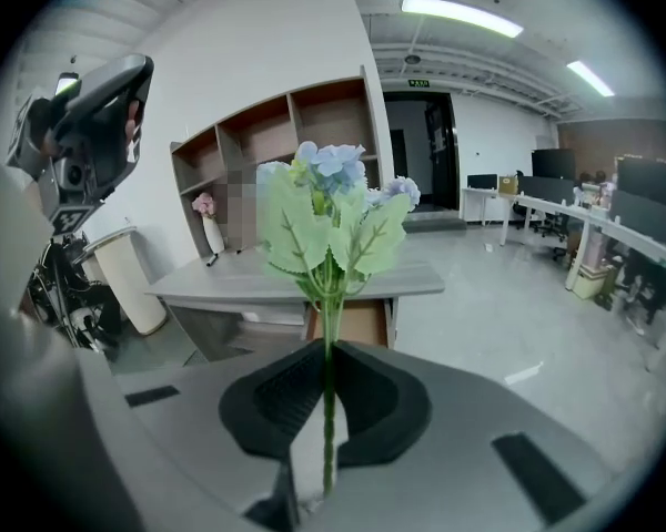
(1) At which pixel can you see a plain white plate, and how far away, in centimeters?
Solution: Not visible.
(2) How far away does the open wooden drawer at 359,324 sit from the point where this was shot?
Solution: 39.9 cm.
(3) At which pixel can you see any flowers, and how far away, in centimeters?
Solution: 333,213, 10.8 cm
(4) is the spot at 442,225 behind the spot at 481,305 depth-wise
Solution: Yes.
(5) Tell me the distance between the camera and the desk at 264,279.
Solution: 40.6 cm.
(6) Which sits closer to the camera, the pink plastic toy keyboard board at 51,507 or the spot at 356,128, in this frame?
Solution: Not visible.
